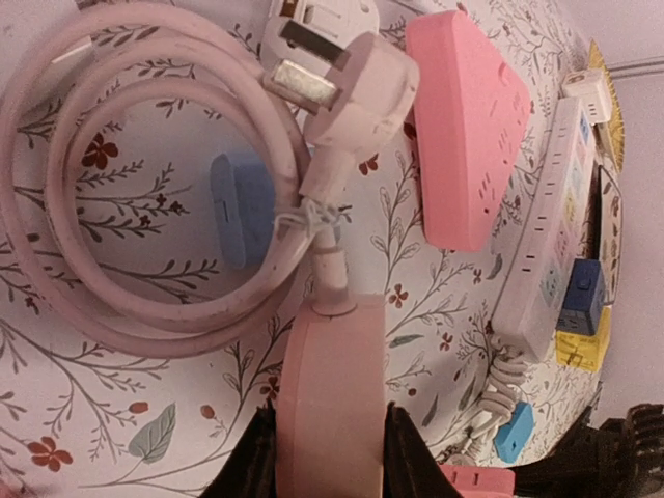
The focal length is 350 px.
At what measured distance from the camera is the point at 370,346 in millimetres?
95

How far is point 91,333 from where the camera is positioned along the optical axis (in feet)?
0.35

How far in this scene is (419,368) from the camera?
0.702 ft

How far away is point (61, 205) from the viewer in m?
0.10

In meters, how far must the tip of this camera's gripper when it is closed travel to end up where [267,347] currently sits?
0.07

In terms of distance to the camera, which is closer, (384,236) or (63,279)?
(63,279)

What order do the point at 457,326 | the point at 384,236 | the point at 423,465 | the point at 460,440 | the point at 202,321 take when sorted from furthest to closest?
the point at 460,440
the point at 457,326
the point at 384,236
the point at 202,321
the point at 423,465

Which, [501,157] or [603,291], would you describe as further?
[603,291]

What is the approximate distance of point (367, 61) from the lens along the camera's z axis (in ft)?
0.25

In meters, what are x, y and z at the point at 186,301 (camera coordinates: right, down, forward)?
(-0.057, 0.023, 0.133)

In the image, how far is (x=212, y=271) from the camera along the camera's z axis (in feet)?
0.46

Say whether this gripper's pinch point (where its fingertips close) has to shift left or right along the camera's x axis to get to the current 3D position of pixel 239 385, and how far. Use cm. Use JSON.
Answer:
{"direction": "left", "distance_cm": 4.1}

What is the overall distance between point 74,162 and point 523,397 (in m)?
0.42

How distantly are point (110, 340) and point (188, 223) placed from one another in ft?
0.18

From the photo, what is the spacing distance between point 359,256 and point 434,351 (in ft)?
0.31

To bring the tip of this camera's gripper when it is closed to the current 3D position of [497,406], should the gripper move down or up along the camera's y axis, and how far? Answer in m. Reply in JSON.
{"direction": "down", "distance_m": 0.078}

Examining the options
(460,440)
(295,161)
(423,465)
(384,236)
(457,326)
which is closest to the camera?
(423,465)

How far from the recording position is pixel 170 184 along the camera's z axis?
12.7cm

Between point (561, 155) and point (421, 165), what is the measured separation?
0.707 ft

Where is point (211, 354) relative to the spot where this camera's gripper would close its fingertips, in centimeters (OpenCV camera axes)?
(-5.0, -0.5, 4.5)

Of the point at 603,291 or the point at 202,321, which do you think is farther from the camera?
the point at 603,291

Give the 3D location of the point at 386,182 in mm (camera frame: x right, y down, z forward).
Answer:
(31, -34, 188)

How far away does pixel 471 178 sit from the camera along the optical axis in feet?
0.57

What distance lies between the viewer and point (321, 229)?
0.09 meters

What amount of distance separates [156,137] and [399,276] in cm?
14.4

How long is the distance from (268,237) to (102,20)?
0.09 m

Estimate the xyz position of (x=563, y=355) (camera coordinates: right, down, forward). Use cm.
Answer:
(29.3, 13.8, 36.1)
